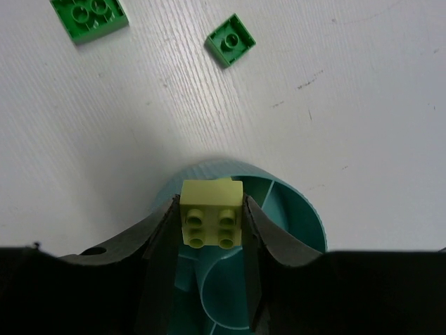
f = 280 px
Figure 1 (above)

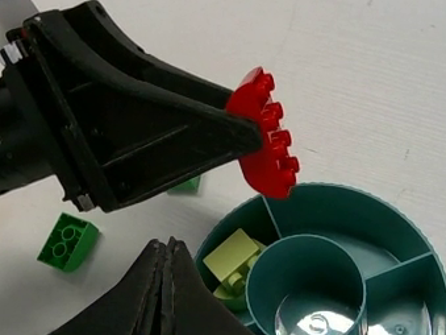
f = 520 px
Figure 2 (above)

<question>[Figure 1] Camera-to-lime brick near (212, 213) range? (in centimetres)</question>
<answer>approx. 13.6 centimetres</answer>
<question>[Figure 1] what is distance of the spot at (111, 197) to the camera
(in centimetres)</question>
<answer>approx. 27.1 centimetres</answer>
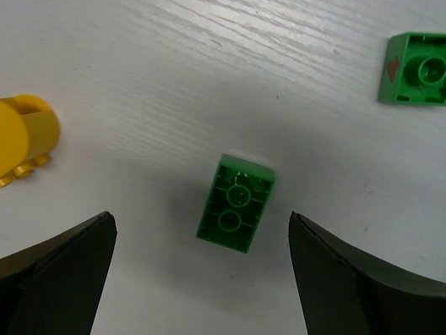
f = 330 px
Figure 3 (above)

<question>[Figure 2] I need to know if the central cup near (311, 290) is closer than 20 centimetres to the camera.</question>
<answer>no</answer>
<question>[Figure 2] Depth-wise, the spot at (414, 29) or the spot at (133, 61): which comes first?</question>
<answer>the spot at (133, 61)</answer>
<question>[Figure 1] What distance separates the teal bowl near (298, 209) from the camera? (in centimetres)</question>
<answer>approx. 22.3 centimetres</answer>
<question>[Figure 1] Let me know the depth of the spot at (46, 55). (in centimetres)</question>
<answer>approx. 23.7 centimetres</answer>
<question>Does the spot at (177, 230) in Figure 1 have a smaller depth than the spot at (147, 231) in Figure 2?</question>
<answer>yes</answer>
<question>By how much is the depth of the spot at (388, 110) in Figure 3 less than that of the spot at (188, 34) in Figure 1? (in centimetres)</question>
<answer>7.1 centimetres</answer>
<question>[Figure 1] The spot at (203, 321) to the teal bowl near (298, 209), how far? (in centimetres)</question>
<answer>approx. 11.9 centimetres</answer>
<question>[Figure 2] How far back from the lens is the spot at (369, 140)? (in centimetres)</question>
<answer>approx. 43.6 centimetres</answer>
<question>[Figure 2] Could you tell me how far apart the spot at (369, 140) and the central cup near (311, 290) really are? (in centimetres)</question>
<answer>approx. 14.8 centimetres</answer>
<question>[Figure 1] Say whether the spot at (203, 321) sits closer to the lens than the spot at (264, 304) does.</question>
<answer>no</answer>
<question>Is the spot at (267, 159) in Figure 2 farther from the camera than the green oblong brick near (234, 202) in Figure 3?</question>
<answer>yes</answer>
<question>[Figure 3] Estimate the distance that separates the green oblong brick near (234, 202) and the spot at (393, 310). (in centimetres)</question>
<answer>approx. 12.3 centimetres</answer>
